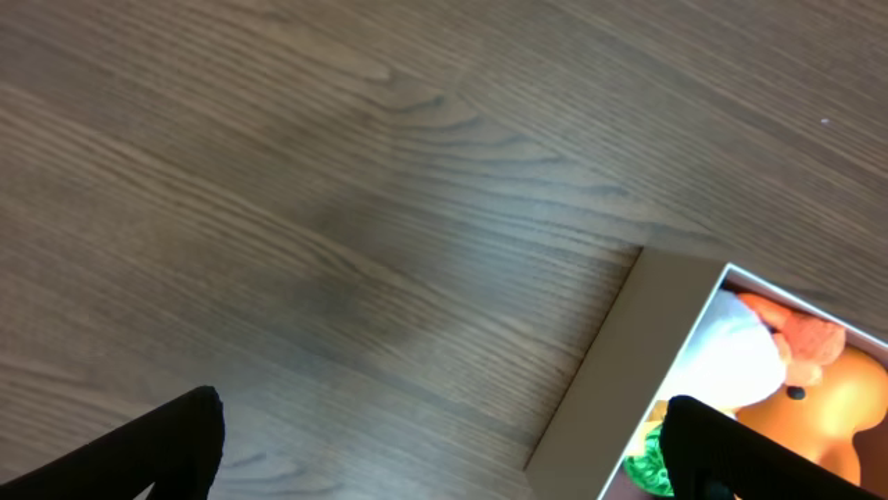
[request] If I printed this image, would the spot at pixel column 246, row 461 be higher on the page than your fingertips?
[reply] no
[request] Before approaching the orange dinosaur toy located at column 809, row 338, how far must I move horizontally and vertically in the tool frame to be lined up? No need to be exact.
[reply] right by 21 centimetres and down by 8 centimetres
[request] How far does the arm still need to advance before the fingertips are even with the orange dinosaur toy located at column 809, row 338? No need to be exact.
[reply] 14 centimetres
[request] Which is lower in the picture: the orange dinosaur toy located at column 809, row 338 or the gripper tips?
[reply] the gripper tips
